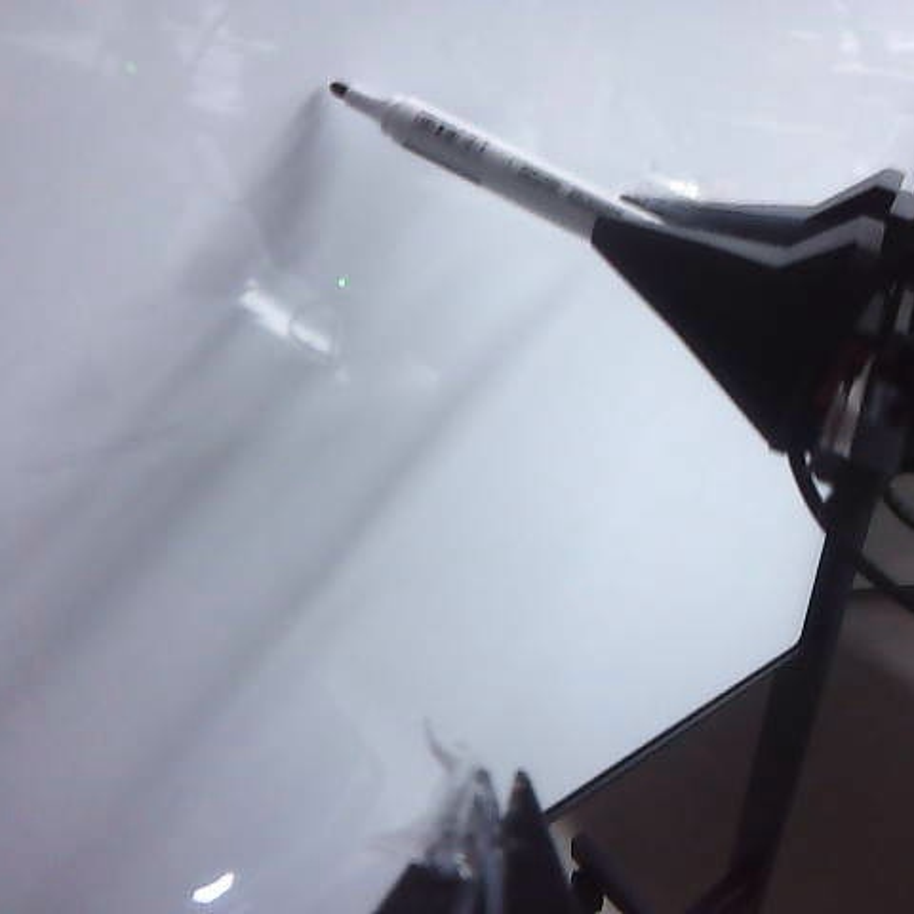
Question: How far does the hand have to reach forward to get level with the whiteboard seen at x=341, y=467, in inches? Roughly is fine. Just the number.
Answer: 9

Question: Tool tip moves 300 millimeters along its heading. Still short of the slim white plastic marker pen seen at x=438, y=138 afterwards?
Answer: no

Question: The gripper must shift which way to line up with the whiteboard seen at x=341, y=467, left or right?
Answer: left

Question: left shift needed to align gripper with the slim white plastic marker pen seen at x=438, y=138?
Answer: yes

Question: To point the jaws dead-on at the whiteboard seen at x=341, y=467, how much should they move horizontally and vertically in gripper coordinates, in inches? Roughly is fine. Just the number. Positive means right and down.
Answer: -3, 4

